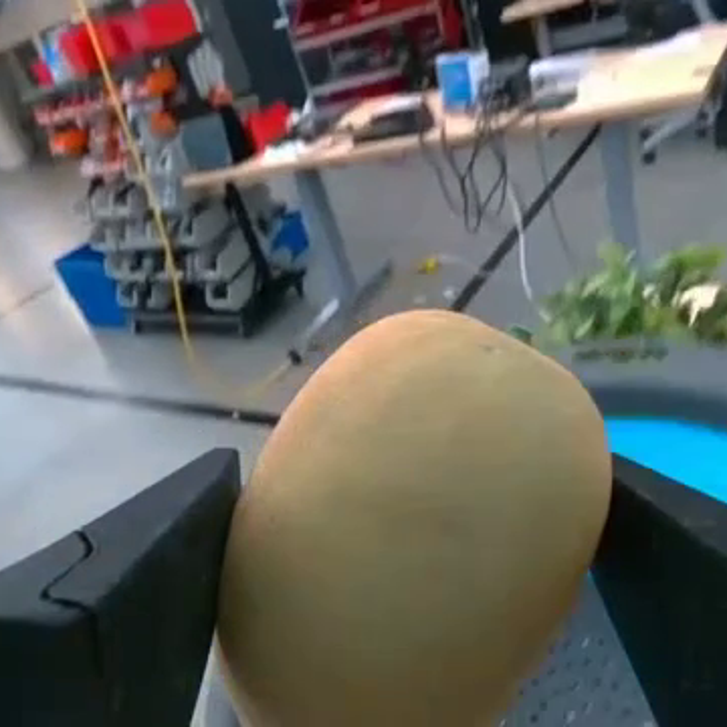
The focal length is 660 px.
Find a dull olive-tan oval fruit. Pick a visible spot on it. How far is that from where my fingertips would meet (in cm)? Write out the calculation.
Where the fingertips would meet: at (411, 484), depth ≈ 11.0 cm
Dull olive-tan oval fruit: at (419, 517), depth ≈ 7.4 cm
Ahead = object depth − fingertip depth = 7.4 − 11.0 = -3.6 cm
Right of the fingertips ≈ -0.2 cm
Down from the fingertips ≈ -0.2 cm
Distance = √(ahead² + right² + down²) = √((-3.6)² + (-0.2)² + (-0.2)²) = 3.6 cm
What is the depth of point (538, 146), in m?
3.55
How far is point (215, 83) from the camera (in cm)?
266.7
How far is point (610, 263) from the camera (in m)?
0.48
